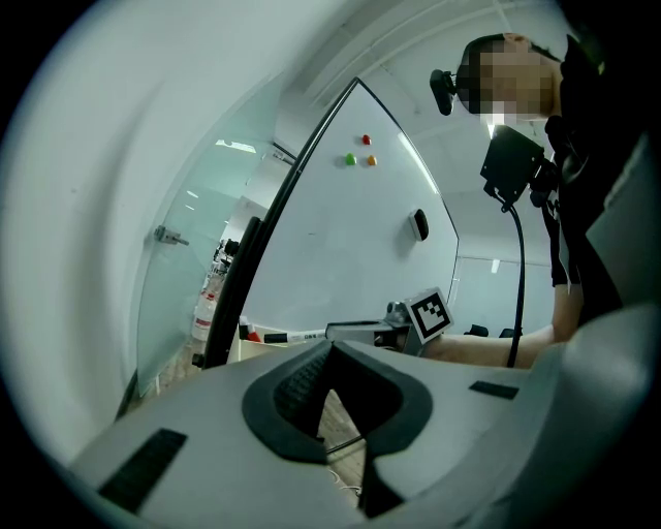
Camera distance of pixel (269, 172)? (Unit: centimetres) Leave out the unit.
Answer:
231.5
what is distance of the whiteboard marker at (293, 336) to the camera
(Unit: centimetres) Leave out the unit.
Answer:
23.5
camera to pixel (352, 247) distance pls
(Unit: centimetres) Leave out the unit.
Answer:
35.3
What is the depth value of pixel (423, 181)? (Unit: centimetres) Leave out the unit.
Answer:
56.1
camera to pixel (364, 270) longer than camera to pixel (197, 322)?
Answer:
no
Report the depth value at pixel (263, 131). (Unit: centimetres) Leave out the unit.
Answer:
116.9
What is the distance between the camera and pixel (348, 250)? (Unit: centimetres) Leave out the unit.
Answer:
34.6
